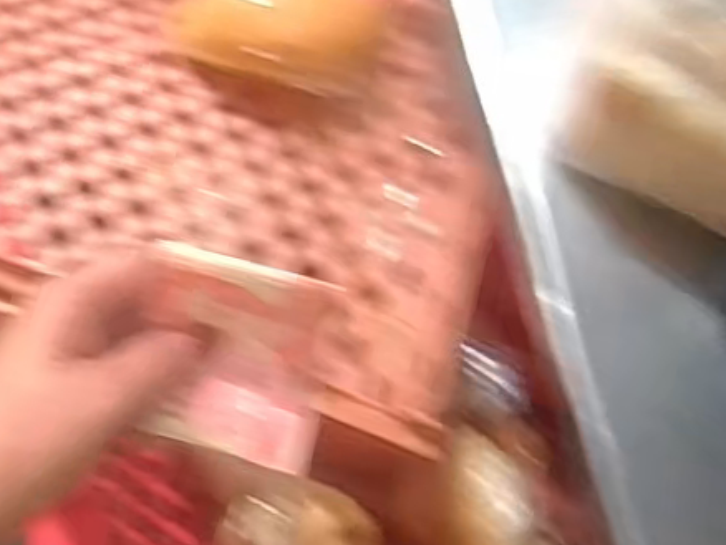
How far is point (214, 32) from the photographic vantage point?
653mm

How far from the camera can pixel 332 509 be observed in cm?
66.0

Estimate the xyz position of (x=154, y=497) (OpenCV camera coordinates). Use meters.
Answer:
(-0.158, 0.167, 0.715)

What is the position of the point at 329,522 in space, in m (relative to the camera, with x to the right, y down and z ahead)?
(-0.027, 0.162, 0.655)

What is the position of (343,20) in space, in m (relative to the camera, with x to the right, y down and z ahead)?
(-0.014, -0.181, 0.670)

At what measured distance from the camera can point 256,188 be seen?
0.63m

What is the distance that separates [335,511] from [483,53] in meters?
0.31

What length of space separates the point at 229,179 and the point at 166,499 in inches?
10.03

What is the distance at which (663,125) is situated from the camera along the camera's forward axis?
1.580ft

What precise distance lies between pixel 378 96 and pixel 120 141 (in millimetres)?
186

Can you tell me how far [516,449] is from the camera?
2.069 ft

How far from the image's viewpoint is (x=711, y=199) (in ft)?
1.60

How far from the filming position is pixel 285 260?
0.61m

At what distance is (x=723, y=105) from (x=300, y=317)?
0.23 meters

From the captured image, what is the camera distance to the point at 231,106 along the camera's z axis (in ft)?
2.13

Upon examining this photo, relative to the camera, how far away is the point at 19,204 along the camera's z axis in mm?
585

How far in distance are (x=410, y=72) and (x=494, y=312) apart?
177 millimetres
